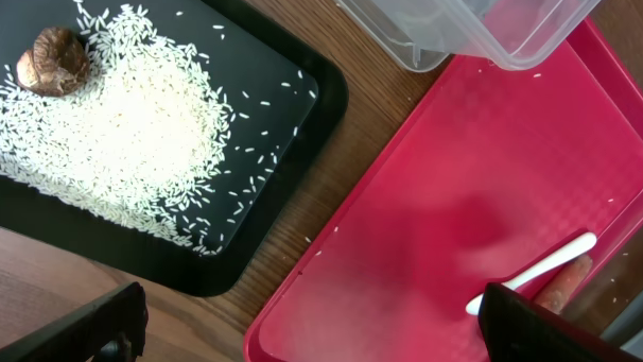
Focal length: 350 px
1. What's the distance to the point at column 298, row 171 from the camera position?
Roughly 25.9 centimetres
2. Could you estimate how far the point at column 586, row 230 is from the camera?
Roughly 37.3 centimetres
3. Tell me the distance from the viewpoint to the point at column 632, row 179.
Roughly 36.4 centimetres
